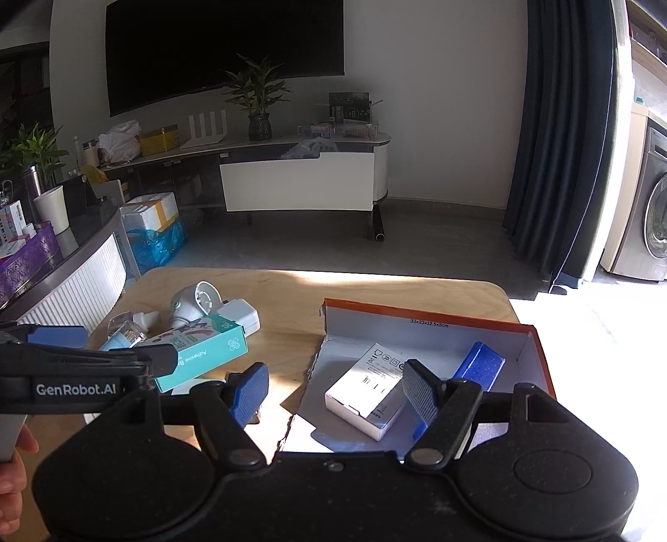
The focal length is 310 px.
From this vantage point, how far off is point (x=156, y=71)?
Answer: Point (x=156, y=71) has a depth from the camera of 108.6 centimetres.
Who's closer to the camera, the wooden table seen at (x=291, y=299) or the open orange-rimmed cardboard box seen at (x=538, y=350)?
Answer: Of the wooden table seen at (x=291, y=299) and the open orange-rimmed cardboard box seen at (x=538, y=350), the shallower in depth is the open orange-rimmed cardboard box.
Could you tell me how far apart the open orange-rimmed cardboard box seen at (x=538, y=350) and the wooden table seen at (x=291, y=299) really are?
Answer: A string stretched from the open orange-rimmed cardboard box seen at (x=538, y=350) to the wooden table seen at (x=291, y=299) would measure 28.7 centimetres.
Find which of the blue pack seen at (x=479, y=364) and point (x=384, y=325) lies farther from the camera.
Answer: Of the two, the blue pack seen at (x=479, y=364) and point (x=384, y=325), the farther is point (x=384, y=325).
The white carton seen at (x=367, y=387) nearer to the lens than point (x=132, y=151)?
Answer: yes
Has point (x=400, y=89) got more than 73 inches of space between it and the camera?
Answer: no
